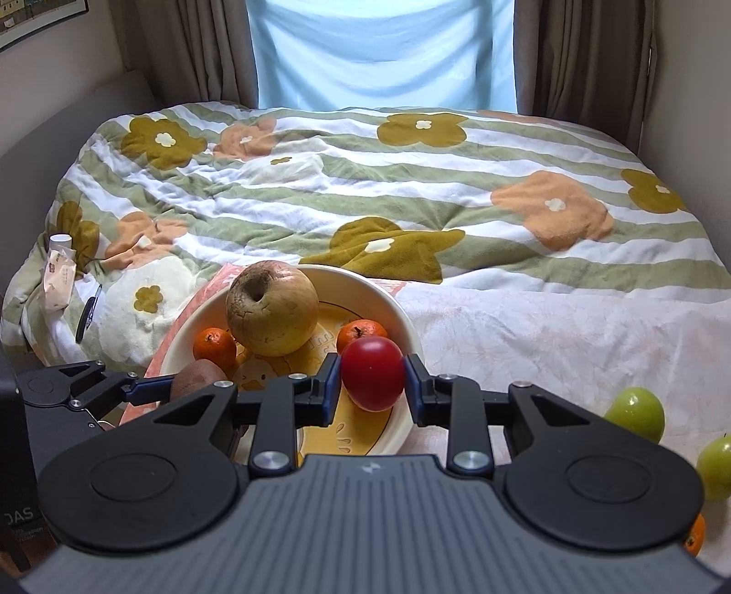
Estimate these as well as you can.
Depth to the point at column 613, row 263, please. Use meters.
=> 0.549 meters.
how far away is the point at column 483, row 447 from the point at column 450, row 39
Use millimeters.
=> 1483 millimeters.
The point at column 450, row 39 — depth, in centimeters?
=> 109.9 centimeters.
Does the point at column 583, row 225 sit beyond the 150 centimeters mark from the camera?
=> No.
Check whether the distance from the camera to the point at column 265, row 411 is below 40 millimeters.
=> No.
